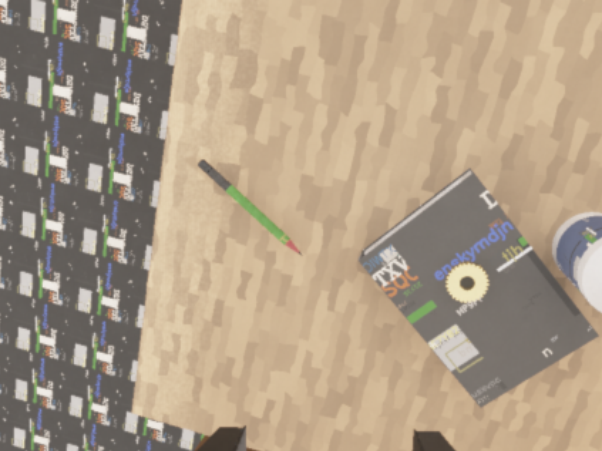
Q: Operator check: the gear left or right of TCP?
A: right
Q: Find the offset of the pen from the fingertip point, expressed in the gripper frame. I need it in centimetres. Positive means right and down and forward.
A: [-8.0, -5.7, 33.3]
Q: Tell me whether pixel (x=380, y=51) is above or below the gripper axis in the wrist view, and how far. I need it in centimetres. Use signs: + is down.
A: -18.4
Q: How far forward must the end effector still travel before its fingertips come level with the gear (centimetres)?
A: 28.0
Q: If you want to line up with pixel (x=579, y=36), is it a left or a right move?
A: right
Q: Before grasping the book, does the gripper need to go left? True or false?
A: false
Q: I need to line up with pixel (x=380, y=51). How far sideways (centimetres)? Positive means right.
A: 3.8
